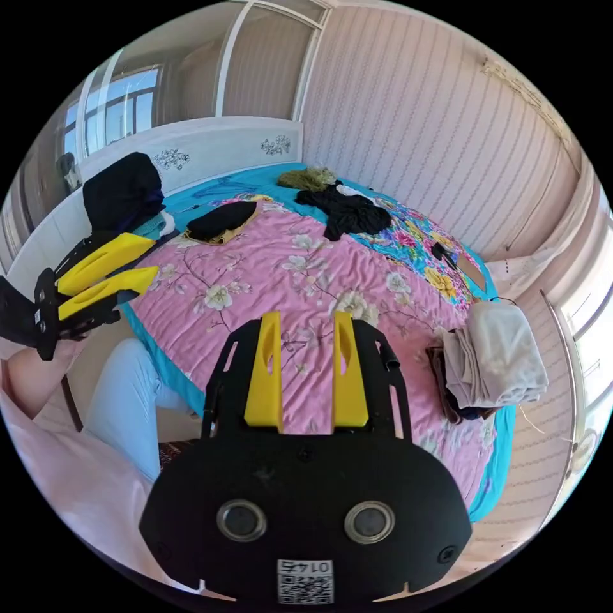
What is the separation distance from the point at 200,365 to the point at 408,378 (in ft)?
1.708

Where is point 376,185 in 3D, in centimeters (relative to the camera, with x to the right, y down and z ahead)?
(61.8, -113.3, 130.0)

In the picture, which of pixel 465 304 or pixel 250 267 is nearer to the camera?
pixel 250 267

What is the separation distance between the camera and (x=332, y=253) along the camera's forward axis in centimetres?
63.5

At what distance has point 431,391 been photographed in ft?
1.322

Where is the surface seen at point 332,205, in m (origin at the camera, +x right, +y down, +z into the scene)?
(0.136, -0.570, 0.854)

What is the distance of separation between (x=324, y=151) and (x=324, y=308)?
168.1 centimetres

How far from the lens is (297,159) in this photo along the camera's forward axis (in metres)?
1.368

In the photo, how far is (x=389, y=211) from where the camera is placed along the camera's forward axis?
106.0 centimetres

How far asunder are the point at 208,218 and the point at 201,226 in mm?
60

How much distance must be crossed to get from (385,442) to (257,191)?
3.839ft

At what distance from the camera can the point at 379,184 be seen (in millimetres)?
1278

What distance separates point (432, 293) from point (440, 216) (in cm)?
110.9

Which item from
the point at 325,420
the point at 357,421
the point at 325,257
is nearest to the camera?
the point at 357,421

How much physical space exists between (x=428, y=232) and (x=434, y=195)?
46.1 centimetres

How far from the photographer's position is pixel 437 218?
3.890ft

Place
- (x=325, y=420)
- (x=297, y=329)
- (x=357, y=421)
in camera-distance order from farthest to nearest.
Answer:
1. (x=297, y=329)
2. (x=325, y=420)
3. (x=357, y=421)

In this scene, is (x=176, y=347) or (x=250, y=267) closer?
(x=176, y=347)

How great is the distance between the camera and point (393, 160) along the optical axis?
1065 mm

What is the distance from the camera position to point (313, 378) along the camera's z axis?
1.247 ft

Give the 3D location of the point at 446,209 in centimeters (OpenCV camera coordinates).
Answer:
(117.5, -87.2, 109.3)

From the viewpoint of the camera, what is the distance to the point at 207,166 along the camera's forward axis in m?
0.815

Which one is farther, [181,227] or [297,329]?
[181,227]
